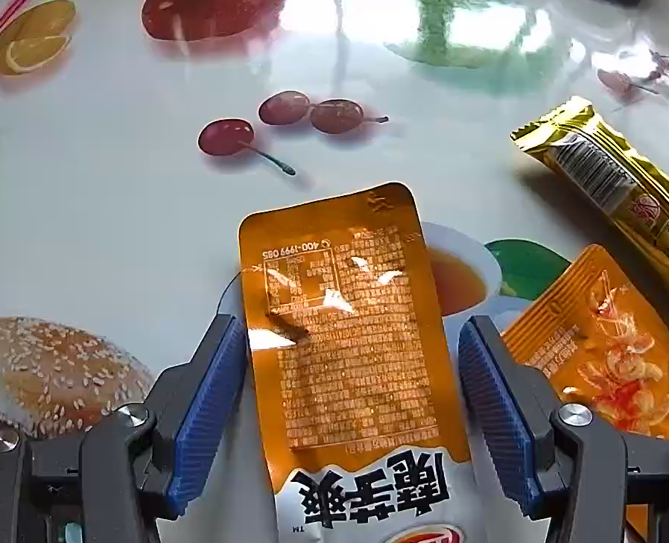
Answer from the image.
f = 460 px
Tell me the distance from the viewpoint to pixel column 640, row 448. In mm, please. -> 70 mm
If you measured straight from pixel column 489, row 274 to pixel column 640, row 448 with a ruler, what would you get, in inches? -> 2.9 in
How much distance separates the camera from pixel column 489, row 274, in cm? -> 13.4 cm
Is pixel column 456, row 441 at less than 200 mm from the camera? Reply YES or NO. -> YES
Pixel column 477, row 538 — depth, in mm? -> 101 mm
